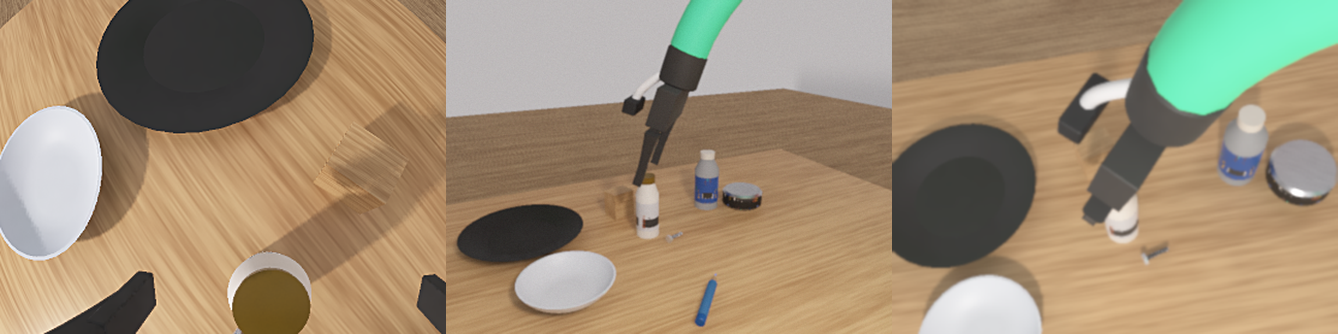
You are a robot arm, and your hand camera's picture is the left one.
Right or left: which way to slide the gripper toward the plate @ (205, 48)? left
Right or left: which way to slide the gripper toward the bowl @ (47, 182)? left
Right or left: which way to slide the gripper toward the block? right
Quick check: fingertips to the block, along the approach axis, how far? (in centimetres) 8.3
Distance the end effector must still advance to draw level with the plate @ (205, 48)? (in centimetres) 17.3
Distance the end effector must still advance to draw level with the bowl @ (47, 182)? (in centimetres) 12.6
